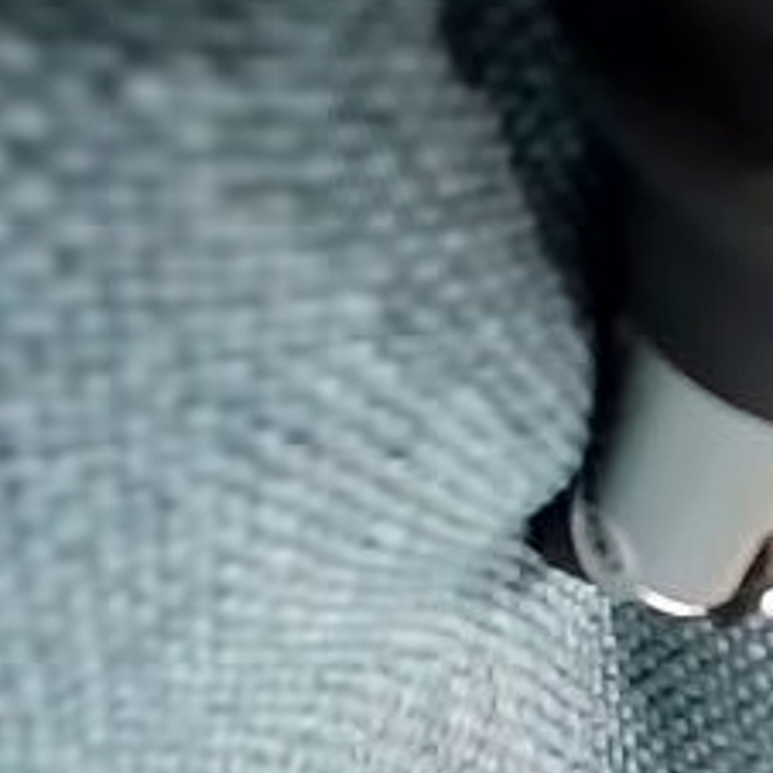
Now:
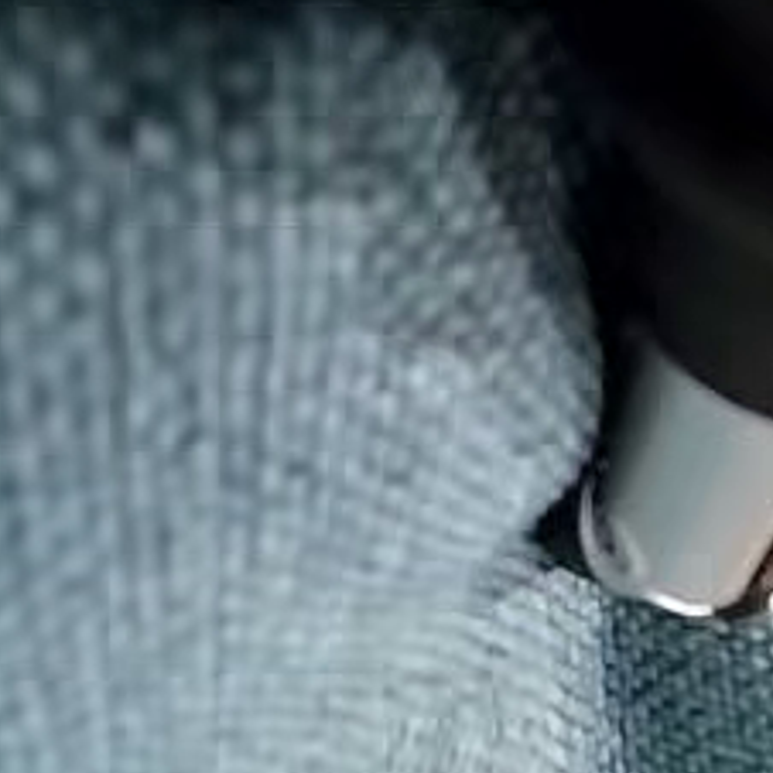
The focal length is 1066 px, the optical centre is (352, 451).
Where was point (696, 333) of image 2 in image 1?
on the gripper
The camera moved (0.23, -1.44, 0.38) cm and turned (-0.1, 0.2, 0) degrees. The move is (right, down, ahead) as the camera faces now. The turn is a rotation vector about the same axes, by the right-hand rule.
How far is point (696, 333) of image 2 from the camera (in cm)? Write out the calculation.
Same point in image 1: it moves with the camera, so can't triangulate
Estimated depth ≈ 6.9 cm
